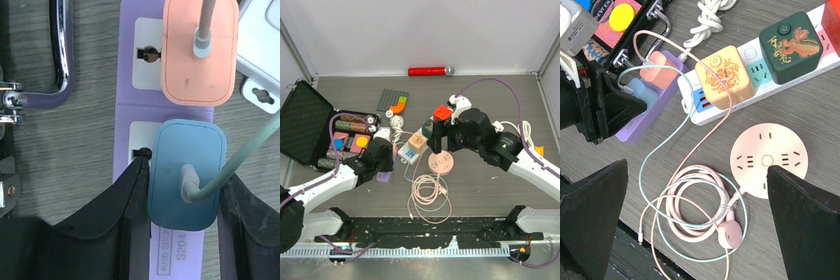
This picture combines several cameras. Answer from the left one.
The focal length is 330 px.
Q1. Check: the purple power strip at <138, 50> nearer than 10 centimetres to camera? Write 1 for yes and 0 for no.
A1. 0

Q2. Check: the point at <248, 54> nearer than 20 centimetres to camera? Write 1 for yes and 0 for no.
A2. 1

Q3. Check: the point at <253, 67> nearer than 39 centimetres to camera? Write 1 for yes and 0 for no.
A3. 1

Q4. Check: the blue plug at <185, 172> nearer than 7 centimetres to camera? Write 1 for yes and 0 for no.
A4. 0

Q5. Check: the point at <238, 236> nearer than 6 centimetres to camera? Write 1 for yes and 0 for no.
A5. 0

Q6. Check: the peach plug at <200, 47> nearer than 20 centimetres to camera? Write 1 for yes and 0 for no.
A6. 1

